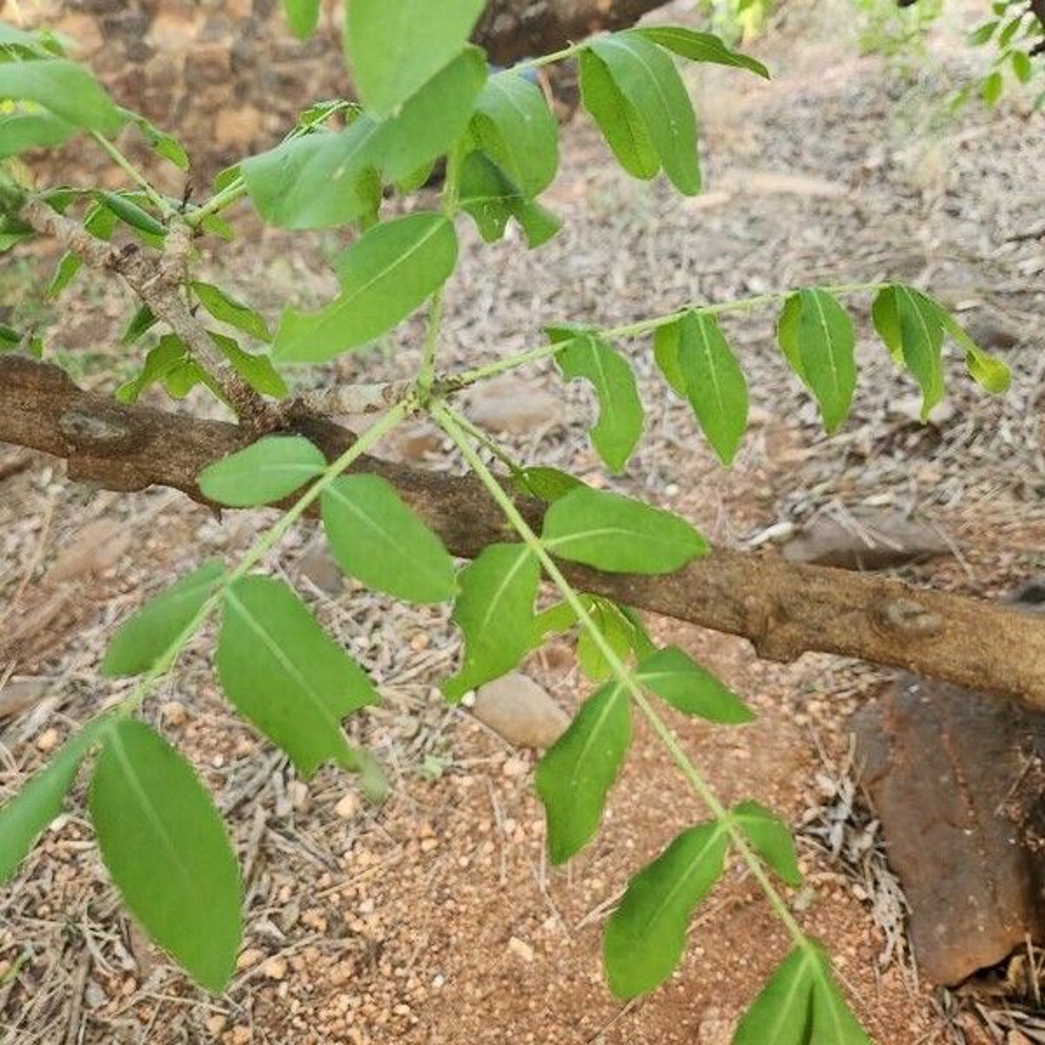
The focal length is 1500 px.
Query: I'm about to grab the green leaf at (169, 852). How wide is it? Tell me briefly.
Result: 0.025 m
Query: What would the green leaf at (169, 852) measure tip to tip? Answer in a sentence.
Result: It comes to about 0.058 m.
Query: what depth is the green stem at (620, 671) at
Answer in a sentence.
Result: That's 0.355 m.
Query: What's the camera depth reading for the green leaf at (169, 852)? Answer in a sentence.
Result: I'd say 0.305 m.
